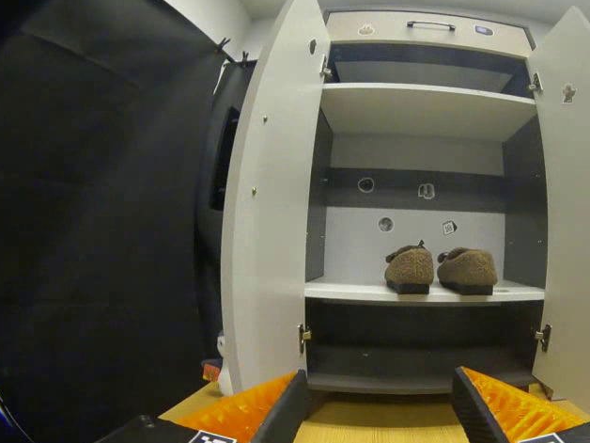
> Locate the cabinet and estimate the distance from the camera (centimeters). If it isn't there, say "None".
(423, 112), 58.8 centimetres
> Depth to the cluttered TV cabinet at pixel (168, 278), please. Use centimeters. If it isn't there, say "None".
None
